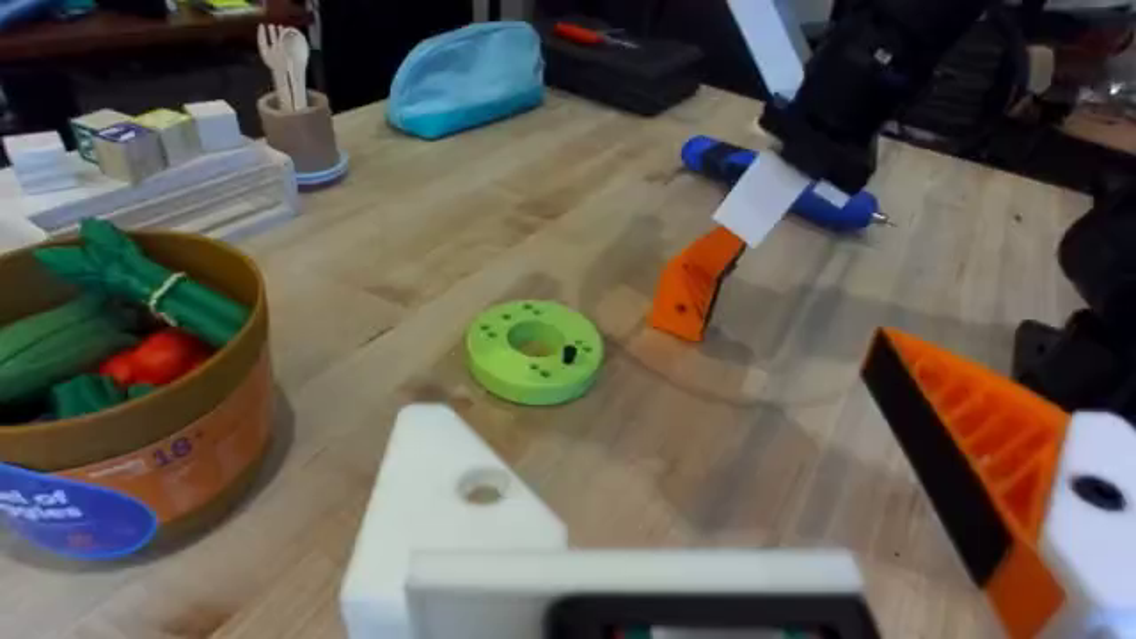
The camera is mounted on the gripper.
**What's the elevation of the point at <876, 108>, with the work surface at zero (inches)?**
7.3 inches

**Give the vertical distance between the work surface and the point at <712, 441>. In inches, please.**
0.0 inches

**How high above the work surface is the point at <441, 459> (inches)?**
8.0 inches

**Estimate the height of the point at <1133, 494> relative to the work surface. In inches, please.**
8.7 inches

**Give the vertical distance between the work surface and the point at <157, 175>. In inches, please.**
2.0 inches

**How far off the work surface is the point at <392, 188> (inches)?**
0.0 inches

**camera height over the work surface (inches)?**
11.1 inches

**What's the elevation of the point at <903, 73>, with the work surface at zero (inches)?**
8.0 inches

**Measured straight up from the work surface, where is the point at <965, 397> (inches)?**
8.4 inches

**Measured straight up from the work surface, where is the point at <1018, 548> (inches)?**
8.4 inches

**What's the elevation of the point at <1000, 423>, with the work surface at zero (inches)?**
8.5 inches

